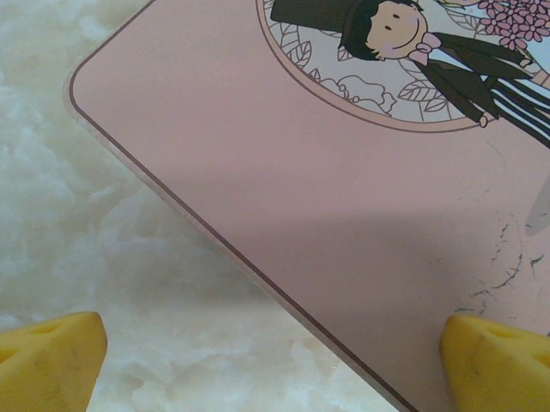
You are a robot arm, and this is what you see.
nearer of the spot at column 130, row 76 and the spot at column 526, row 287 ... The spot at column 526, row 287.
farther item, the spot at column 400, row 390 vs the spot at column 19, row 60 ... The spot at column 19, row 60.
the spot at column 397, row 139 depth (from camera) ... 10.5 cm.
distance from camera to the spot at column 66, row 320 ... 8.4 cm.
the spot at column 355, row 44 depth from viewpoint ... 11.5 cm.
